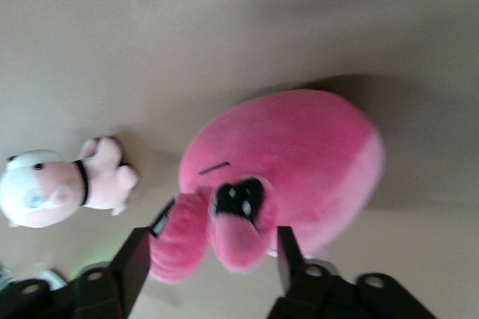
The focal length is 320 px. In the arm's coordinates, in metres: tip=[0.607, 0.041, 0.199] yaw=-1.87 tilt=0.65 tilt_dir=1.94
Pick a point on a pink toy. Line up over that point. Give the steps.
Pink toy: pixel (294, 157)
Going straight down, the gripper lands at: (217, 234)
Gap right in the picture ≈ 0.016 m
Gap up in the picture ≈ 0.013 m
Picture right, in the arm's axes = (cos(yaw), sin(yaw)) = (cos(-1.87), sin(-1.87)) = (-0.295, -0.956)
Picture up, in the arm's axes = (-sin(yaw), cos(yaw)) = (0.956, -0.295)
Move = gap right · picture right + gap up · picture up = 0.016 · (-0.295, -0.956) + 0.013 · (0.956, -0.295) = (0.008, -0.019) m
Target = tip + move = (0.607, 0.041) + (0.008, -0.019) = (0.615, 0.022) m
Distance to move = √(0.008² + (-0.019)²) = 0.021 m
Lined up before the move (within 0.02 m)? 0.021 ≥ 0.02, so no
